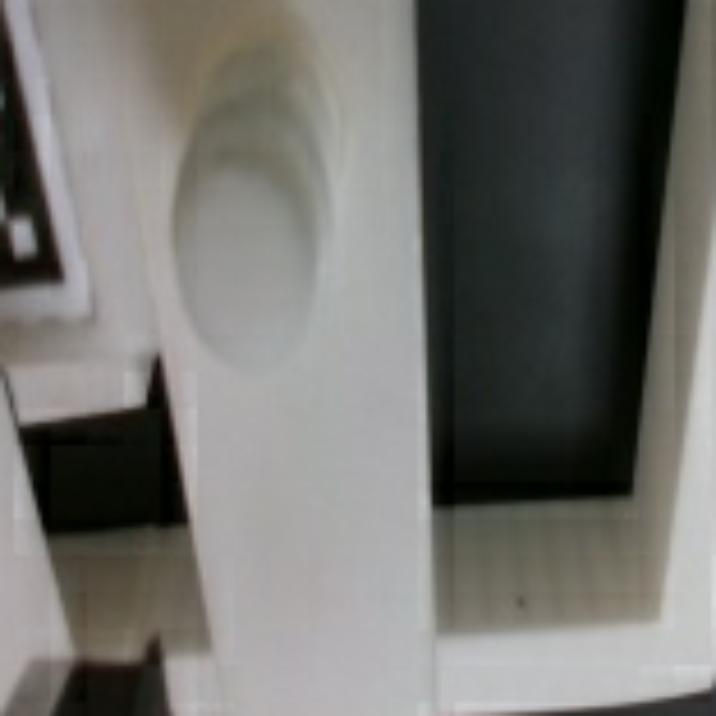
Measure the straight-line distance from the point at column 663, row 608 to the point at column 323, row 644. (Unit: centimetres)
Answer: approx 13.5 cm
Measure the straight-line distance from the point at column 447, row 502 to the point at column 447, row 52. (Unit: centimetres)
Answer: approx 8.3 cm
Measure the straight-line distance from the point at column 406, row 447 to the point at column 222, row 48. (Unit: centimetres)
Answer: approx 3.3 cm
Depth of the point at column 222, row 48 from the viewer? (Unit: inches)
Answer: 2.8 in, roughly.
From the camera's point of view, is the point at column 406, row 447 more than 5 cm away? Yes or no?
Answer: Yes
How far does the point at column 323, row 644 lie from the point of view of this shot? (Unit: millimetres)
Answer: 98 mm.
